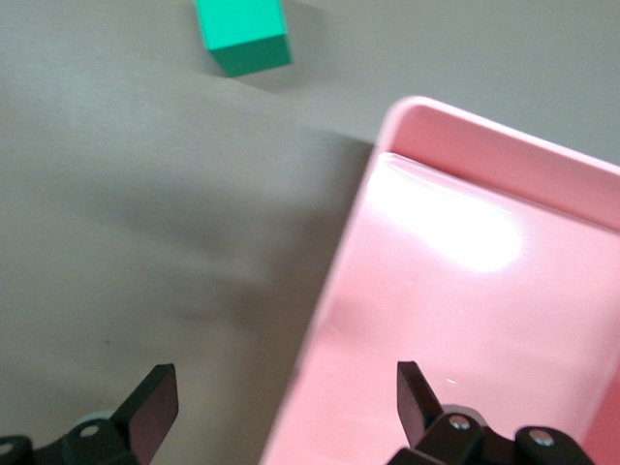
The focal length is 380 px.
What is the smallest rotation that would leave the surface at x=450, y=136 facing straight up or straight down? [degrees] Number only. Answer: 84
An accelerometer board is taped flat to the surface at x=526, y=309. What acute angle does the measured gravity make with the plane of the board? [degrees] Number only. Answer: 90
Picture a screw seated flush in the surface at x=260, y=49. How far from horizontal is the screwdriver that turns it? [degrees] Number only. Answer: 1
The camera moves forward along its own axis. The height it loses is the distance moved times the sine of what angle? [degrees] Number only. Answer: 85
